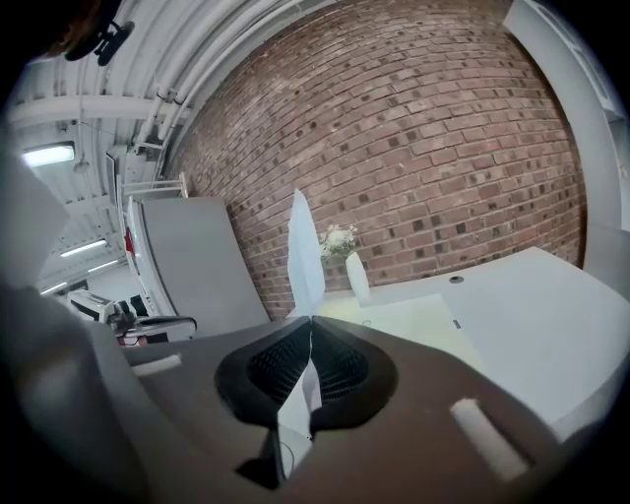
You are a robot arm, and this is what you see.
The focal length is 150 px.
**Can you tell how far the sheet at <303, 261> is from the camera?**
12.2 cm

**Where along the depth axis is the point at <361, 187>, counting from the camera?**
58.9 cm

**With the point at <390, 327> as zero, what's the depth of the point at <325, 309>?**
23.4 cm

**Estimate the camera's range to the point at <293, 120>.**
61.8 cm

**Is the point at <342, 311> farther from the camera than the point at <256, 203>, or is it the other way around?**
the point at <256, 203>

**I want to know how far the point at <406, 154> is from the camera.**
48.0 cm

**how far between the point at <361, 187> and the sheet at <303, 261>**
57.6 cm

